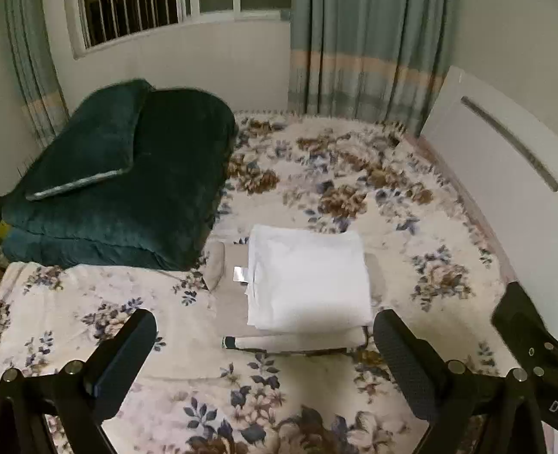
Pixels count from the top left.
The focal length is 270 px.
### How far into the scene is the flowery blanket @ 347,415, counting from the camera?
Close to 0.403 metres.

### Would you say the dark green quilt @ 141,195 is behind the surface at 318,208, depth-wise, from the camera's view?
no

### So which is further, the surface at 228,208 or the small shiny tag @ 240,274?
The surface at 228,208 is the more distant one.

